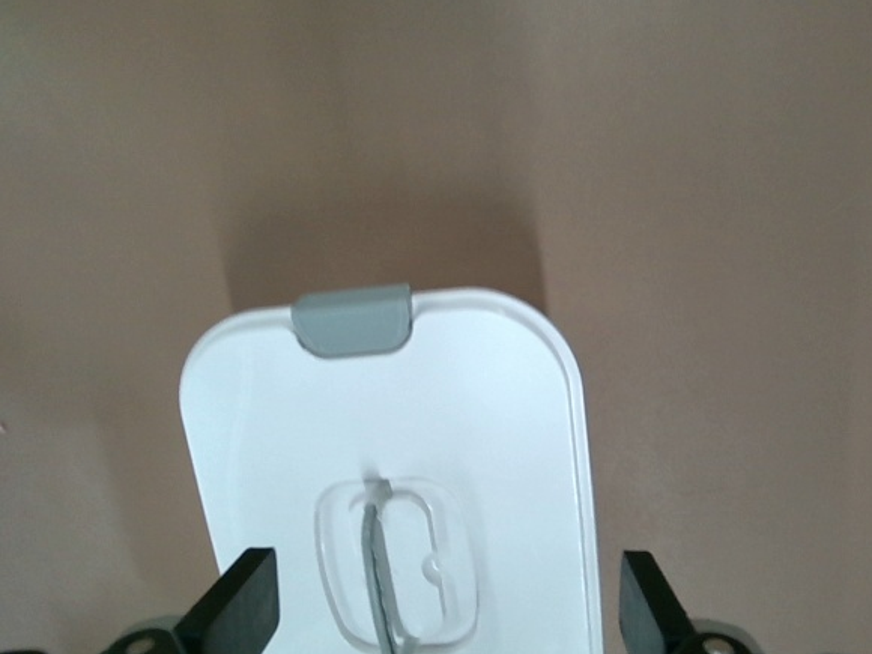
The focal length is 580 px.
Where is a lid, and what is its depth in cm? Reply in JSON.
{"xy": [385, 436], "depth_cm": 32.8}
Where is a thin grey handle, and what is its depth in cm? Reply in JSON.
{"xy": [396, 644], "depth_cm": 36.0}
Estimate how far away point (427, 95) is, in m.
0.421
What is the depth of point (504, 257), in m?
0.445
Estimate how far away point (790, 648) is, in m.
0.506
